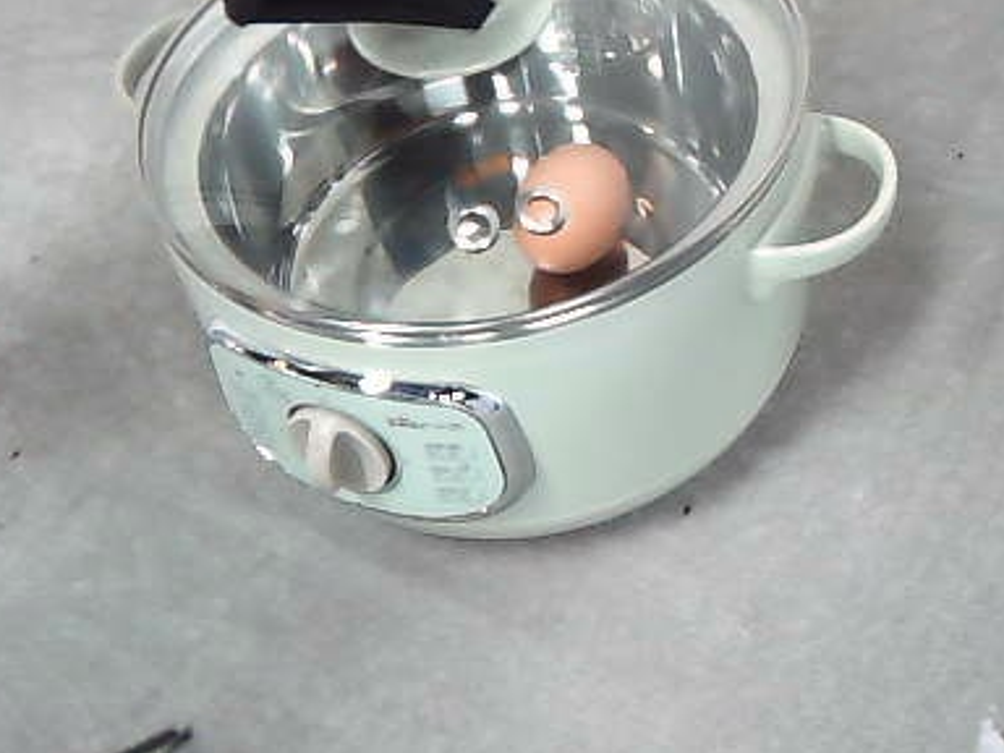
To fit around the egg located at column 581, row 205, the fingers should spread 4.8 cm.
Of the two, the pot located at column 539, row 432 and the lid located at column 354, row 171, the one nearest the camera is the pot.
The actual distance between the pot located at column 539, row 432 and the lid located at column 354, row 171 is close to 17.1 cm.
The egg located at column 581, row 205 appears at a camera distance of 43.1 cm.
